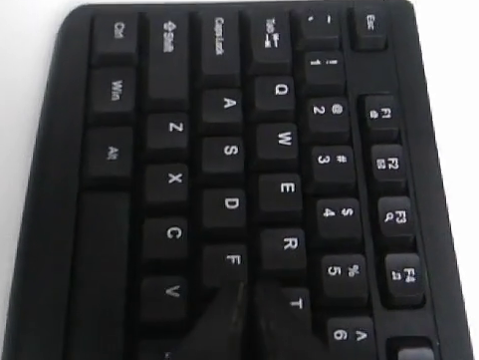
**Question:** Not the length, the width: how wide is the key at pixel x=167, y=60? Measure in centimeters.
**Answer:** It measures about 1.5 cm.

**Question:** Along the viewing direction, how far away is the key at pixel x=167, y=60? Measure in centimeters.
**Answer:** I'd say 18.0 cm.

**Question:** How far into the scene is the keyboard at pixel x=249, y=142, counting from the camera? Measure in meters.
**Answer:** I'd estimate 0.173 m.

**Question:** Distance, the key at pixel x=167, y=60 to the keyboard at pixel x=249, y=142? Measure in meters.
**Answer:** Best guess: 0.044 m.

